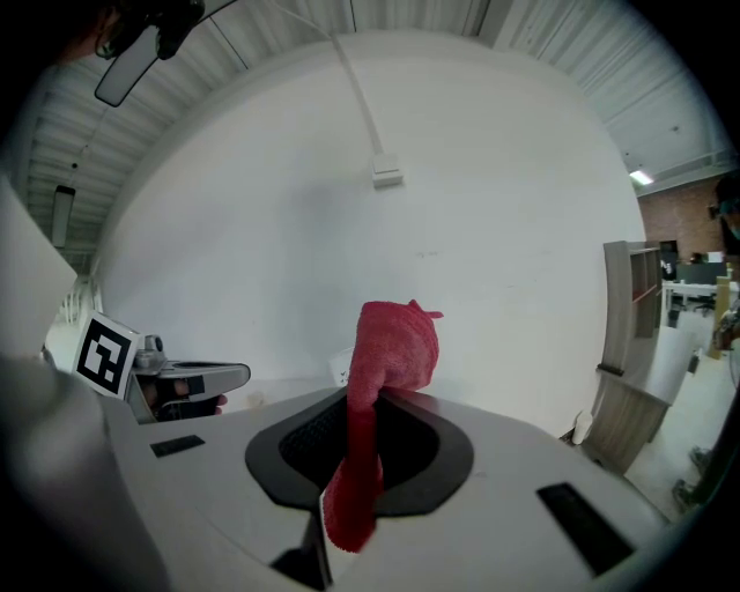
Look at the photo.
- pixel of the white junction box: <386, 177>
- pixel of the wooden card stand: Not in view.
- dist the point at <511, 193> to the point at <360, 437>: 70 cm.
- distance from camera to the point at <312, 187>: 46 cm.
- red cloth position in the image: <394, 340>
